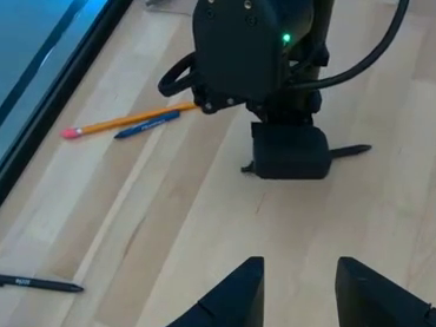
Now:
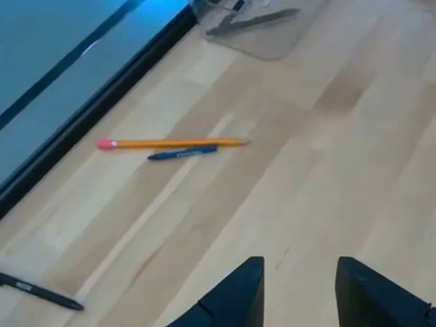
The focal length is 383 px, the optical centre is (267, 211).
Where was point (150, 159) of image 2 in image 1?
[116, 138]
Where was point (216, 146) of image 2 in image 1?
[178, 112]
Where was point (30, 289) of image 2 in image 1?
[29, 283]
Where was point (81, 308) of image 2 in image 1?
[82, 290]
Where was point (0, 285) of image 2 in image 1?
[1, 285]
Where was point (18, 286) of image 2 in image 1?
[17, 282]
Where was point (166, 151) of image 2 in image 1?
[131, 127]
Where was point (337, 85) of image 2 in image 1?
hidden
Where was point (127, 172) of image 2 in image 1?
[98, 155]
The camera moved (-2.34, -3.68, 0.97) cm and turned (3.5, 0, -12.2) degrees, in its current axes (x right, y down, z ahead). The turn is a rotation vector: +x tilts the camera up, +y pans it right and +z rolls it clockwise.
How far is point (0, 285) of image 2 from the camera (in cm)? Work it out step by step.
Same point in image 1: (1, 285)
Lens distortion: small
Without the rotation = (1, 285) rotated by (-3.5, 0, 12.2) degrees = (-14, 251)
Parallax in y = 251 - 285 = -34 px
Pixels from centre = 251 - 211 = 40 px
Depth = (focal length * move down - pixels from centre * move ahead) / parallax = (383 * (-3.68) - 40 * 0.97) / (-34) = (-1409.44 - 38.8) / (-34) = -1448.24 / (-34) = 42.6 cm
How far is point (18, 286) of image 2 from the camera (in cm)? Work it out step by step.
Same point in image 1: (17, 282)
Lens distortion: small
Without the rotation = (17, 282) rotated by (-3.5, 0, 12.2) degrees = (3, 251)
Parallax in y = 251 - 286 = -35 px
Pixels from centre = 251 - 211 = 40 px
Depth = (focal length * move down - pixels from centre * move ahead) / parallax = (383 * (-3.68) - 40 * 0.97) / (-35) = (-1409.44 - 38.8) / (-35) = -1448.24 / (-35) = 41.4 cm
